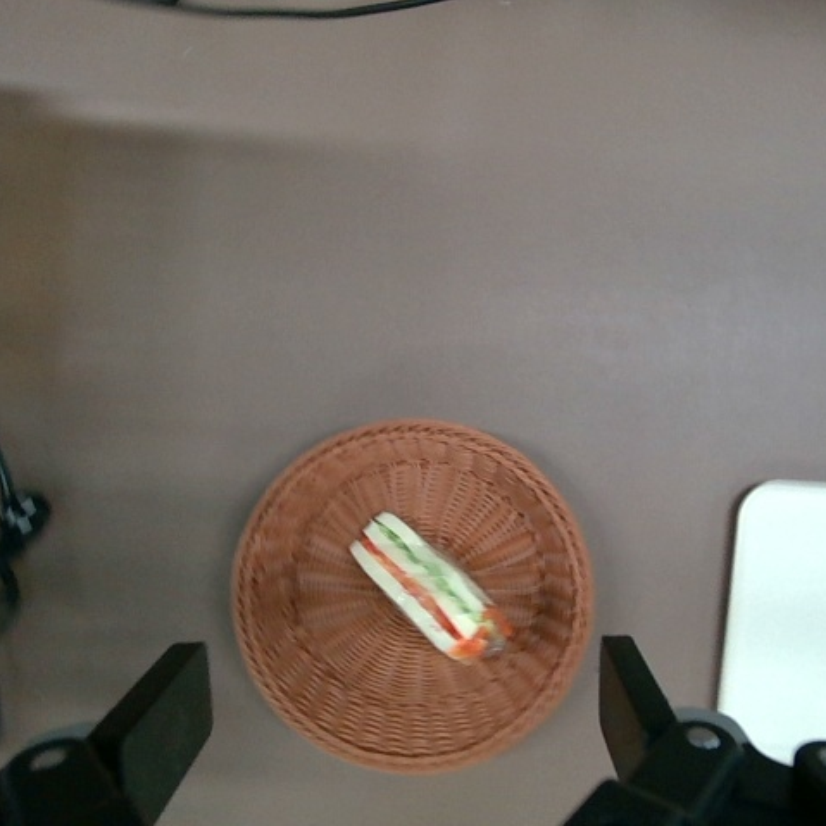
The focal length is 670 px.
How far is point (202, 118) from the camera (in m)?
0.573
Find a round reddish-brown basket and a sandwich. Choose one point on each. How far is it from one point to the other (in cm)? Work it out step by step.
Round reddish-brown basket: pixel (311, 671), depth ≈ 57.4 cm
Sandwich: pixel (435, 587), depth ≈ 49.9 cm
Gap in the image plane ≈ 14.6 cm
Depth gap = 57.4 - 49.9 = 7.5 cm
Straight-line distance = sqrt(gap in the image plane^2 + depth gap^2) = sqrt(14.6^2 + 7.5^2) = 16.4 cm
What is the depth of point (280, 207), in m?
0.579
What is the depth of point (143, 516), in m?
0.586
